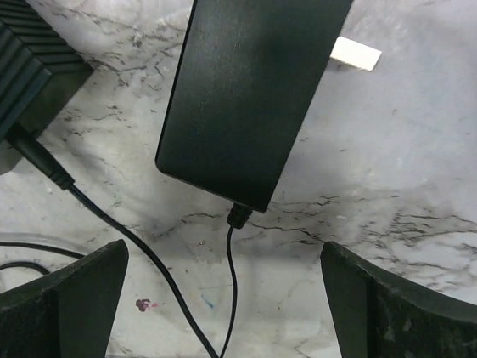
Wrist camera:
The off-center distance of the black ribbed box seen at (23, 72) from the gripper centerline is 6.5 cm left.
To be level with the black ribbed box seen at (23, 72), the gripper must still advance 2.4 cm.
